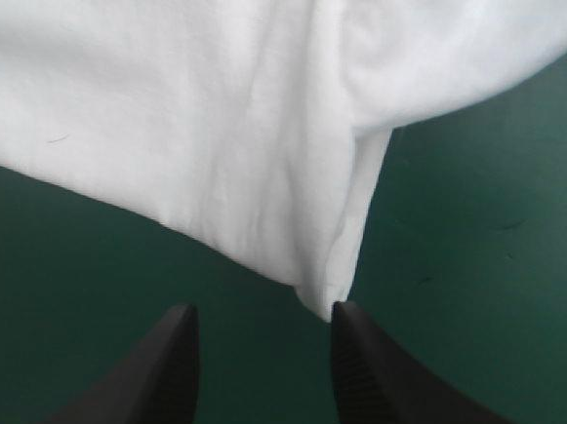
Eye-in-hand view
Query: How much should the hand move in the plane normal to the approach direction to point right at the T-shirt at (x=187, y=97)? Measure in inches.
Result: It's 1 in to the left and 2 in up in the gripper's frame.
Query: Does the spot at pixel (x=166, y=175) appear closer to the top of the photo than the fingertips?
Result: Yes.
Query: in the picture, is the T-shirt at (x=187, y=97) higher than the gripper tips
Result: Yes.
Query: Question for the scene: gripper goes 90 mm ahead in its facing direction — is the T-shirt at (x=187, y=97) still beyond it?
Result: No
